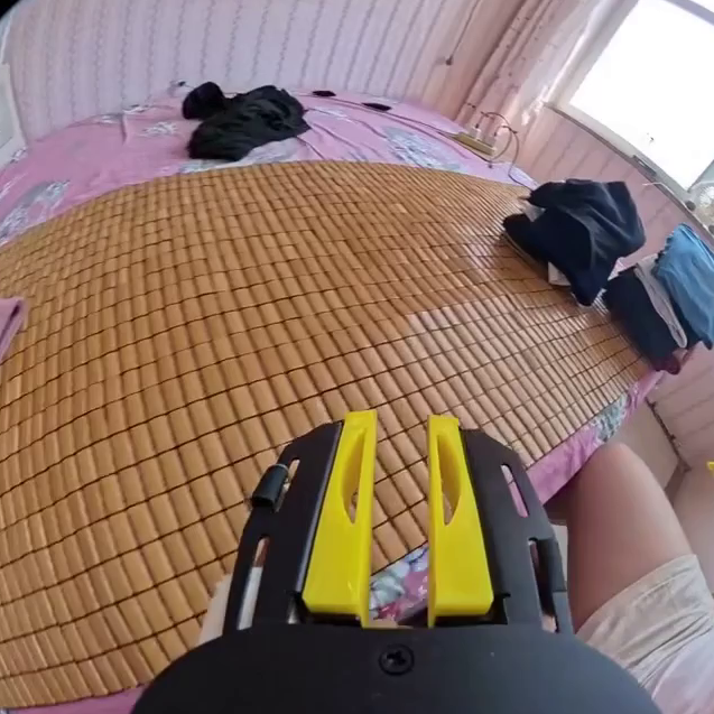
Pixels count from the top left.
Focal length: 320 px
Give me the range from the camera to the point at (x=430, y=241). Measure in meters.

0.606 m

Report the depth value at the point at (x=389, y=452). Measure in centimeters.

32.3 cm

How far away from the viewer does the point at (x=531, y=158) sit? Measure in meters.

1.596 m

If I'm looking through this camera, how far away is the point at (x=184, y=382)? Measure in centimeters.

32.3 cm

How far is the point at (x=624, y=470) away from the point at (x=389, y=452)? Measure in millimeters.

371 mm

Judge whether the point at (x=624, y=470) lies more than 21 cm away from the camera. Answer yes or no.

yes

